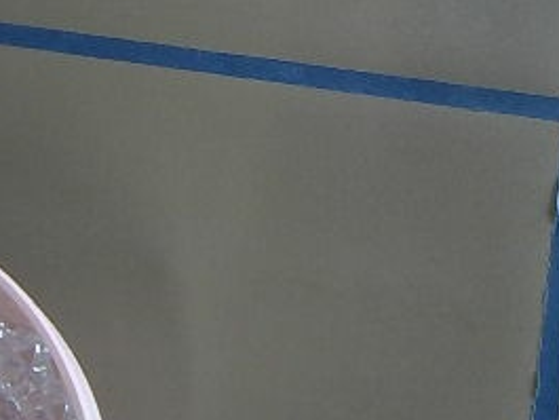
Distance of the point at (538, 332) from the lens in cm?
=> 37.8 centimeters
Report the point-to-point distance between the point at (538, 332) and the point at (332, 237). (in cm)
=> 8.9 centimeters
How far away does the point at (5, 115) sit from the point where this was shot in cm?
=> 42.7 centimeters
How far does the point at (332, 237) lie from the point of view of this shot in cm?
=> 39.7 centimeters
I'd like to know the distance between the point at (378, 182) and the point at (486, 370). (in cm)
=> 8.5 centimeters
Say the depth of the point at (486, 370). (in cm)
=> 37.9 centimeters
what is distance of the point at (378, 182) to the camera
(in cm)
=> 39.9 centimeters
